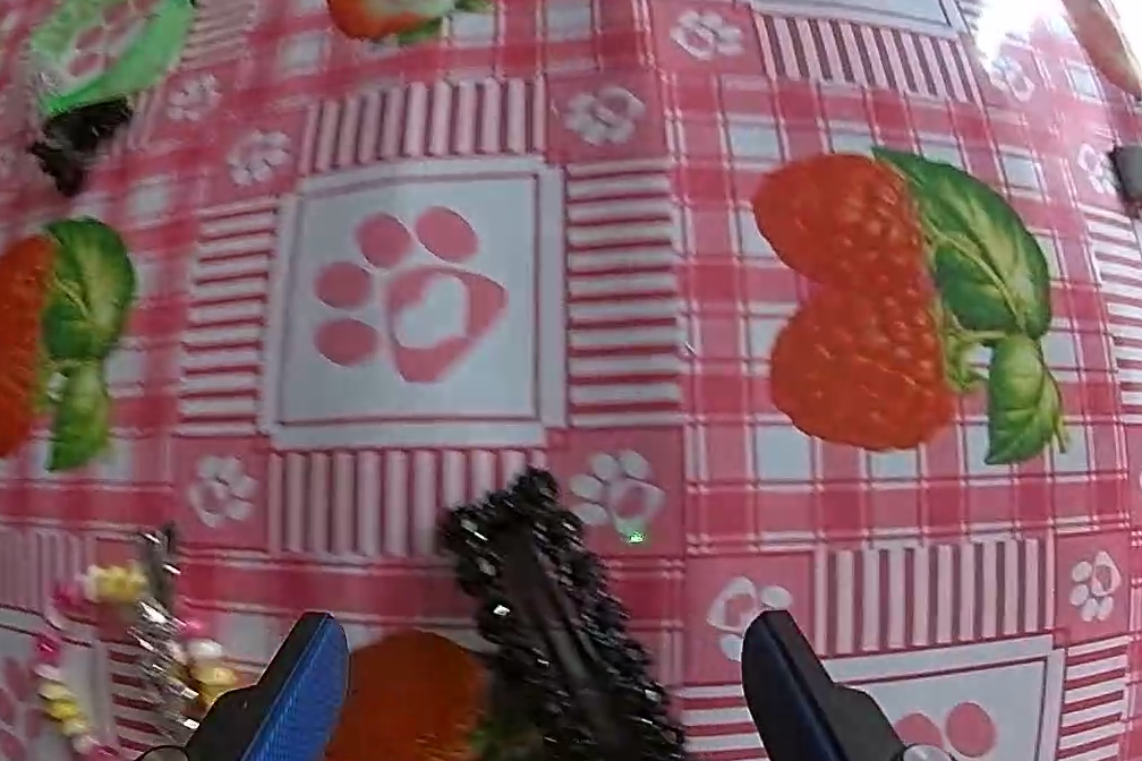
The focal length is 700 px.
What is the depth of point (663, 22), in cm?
16.6
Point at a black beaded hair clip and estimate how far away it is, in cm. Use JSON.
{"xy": [551, 622], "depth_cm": 14.1}
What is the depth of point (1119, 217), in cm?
14.8
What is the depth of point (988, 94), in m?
0.15
